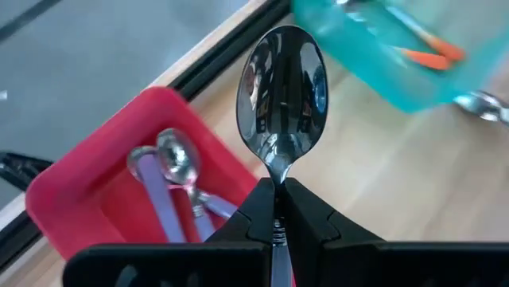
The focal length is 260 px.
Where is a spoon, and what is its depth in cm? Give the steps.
Position in the image: (177, 152)
Endpoints: (171, 128), (199, 238)
Span in pixels = sqrt((199 - 171)^2 + (238 - 128)^2) = 114 px
True span ≈ 10.0 cm
Distance = focal length * true span / span in pixels = 260 * 10.0 / 114 = 22.8 cm
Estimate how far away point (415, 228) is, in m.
0.236
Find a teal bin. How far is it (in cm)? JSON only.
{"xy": [469, 23], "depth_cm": 29.4}
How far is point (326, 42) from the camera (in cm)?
26.6
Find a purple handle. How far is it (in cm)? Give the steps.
Position in the image: (147, 164)
Endpoints: (151, 203), (170, 196)
Span in pixels = sqrt((170 - 151)^2 + (203 - 196)^2) = 20 px
True span ≈ 1.7 cm
Distance = focal length * true span / span in pixels = 260 * 1.7 / 20 = 22.1 cm
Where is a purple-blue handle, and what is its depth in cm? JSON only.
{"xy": [205, 228], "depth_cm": 22.3}
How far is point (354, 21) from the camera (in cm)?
22.1
